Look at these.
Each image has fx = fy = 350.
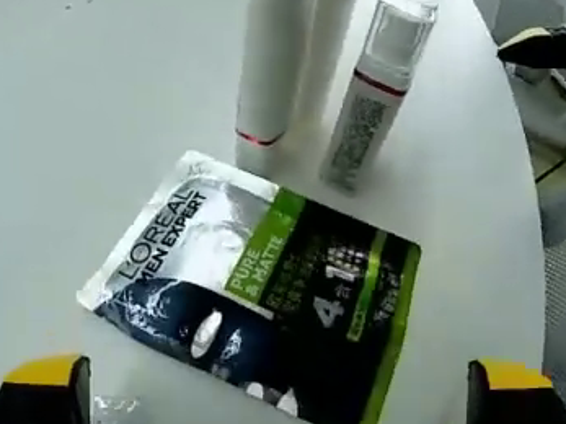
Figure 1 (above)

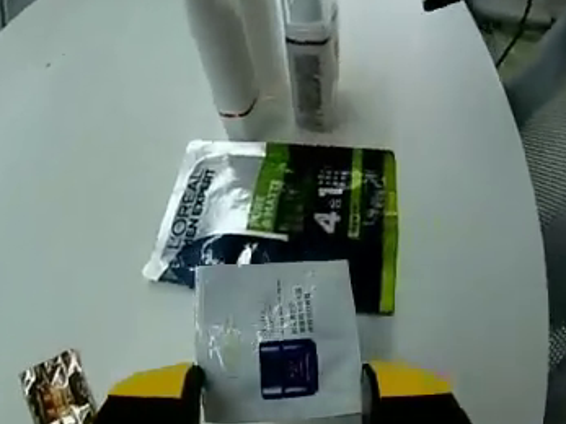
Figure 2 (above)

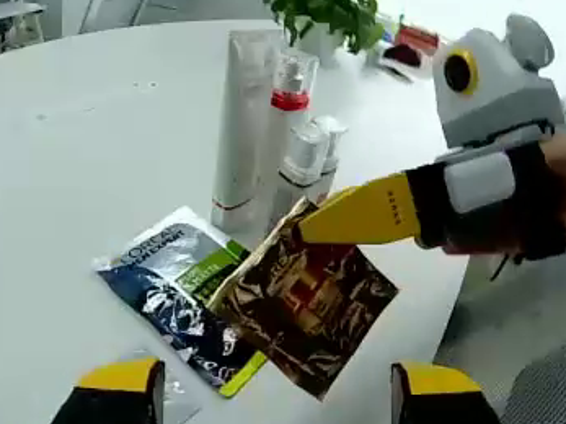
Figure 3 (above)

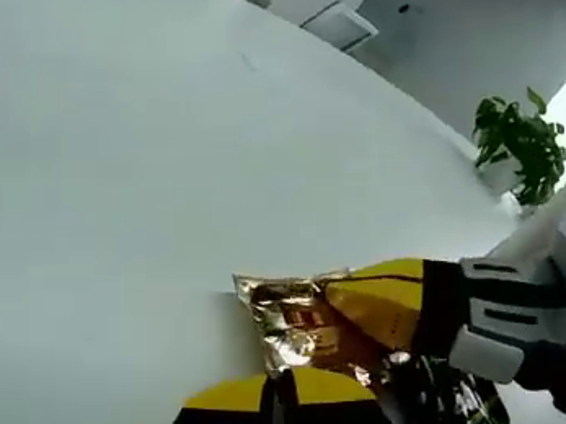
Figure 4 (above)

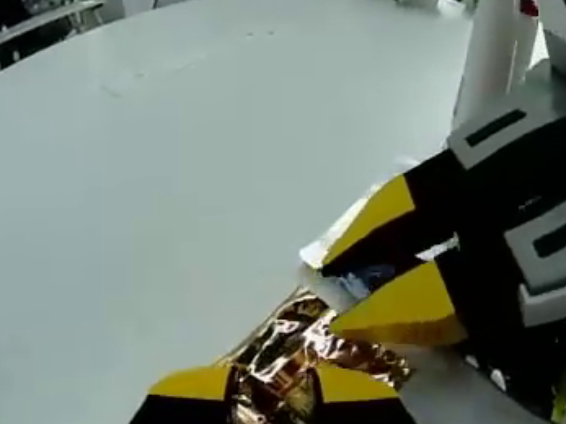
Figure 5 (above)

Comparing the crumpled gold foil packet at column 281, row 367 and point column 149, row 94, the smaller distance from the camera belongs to the crumpled gold foil packet at column 281, row 367.
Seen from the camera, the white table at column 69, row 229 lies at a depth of 19.3 cm.
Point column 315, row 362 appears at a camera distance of 13.2 cm.
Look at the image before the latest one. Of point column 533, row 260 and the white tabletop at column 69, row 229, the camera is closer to the white tabletop at column 69, row 229.
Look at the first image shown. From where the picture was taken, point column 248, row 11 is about 13.2 cm away.
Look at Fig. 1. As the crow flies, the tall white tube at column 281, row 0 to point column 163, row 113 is 14.8 cm.
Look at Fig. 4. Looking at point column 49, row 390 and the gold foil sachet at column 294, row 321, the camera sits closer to point column 49, row 390.
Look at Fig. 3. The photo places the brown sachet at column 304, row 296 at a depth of 14.2 cm.
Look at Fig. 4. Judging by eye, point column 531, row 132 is 78.3 cm from the camera.
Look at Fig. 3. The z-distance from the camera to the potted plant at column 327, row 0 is 84.2 cm.
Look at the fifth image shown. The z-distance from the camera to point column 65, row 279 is 16.4 cm.
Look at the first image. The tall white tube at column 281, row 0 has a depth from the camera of 12.3 cm.
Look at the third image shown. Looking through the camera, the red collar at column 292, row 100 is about 29.4 cm away.
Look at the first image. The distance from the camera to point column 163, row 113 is 24.0 cm.
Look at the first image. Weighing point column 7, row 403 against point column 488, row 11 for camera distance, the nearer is point column 7, row 403.
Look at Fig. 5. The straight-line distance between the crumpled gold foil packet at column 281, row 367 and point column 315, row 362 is 1.4 cm.
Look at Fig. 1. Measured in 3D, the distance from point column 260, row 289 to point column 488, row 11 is 248.8 cm.
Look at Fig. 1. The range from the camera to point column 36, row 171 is 19.0 cm.
